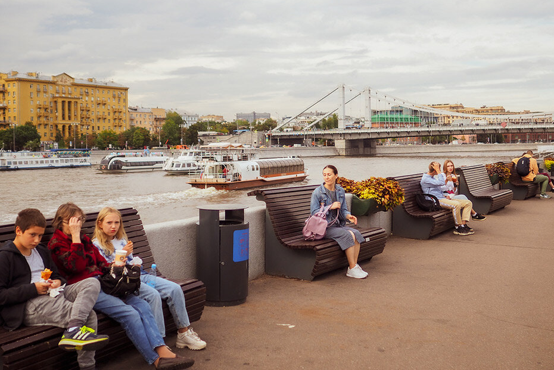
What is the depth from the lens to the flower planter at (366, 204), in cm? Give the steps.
Edge pixels: (350, 210), (379, 210)
Actual size across the line of sight ~ 35.1 cm
Apparent size = 379 - 350 = 29 px
Focal length ~ 590 px
Distance from the camera = focal length * actual size / apparent size = 590 * 35.1 / 29 = 714.1 cm
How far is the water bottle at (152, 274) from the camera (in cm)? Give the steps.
Edge pixels: (155, 263), (151, 286)
Actual size across the line of sight ~ 15.3 cm
Apparent size = sqrt((155 - 151)**2 + (286 - 263)**2) = 23 px
Distance from the camera = focal length * actual size / apparent size = 590 * 15.3 / 23 = 392.5 cm
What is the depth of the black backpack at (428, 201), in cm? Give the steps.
Edge pixels: (416, 202), (442, 208)
Actual size across the line of sight ~ 36.5 cm
Apparent size = sqrt((442 - 416)**2 + (208 - 202)**2) = 27 px
Distance from the camera = focal length * actual size / apparent size = 590 * 36.5 / 27 = 797.6 cm
